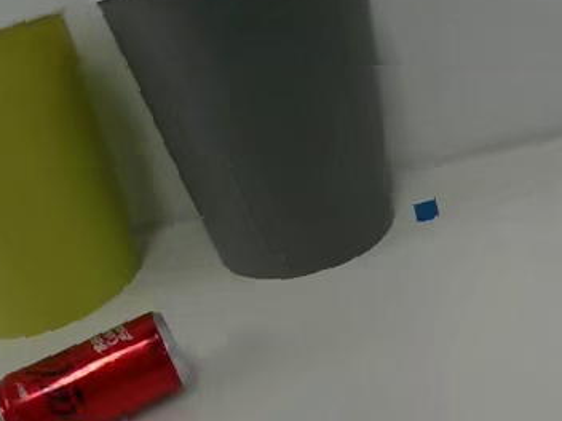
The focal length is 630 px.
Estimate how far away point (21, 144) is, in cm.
45.0
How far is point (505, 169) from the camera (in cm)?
56.6
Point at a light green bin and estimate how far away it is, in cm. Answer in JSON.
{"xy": [19, 180], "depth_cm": 45.9}
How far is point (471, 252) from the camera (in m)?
0.46
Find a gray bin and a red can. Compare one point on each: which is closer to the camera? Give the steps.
Gray bin: pixel (265, 126), depth ~ 42.3 cm
Red can: pixel (87, 381), depth ~ 35.5 cm
Depths: 35.5 < 42.3
Answer: red can
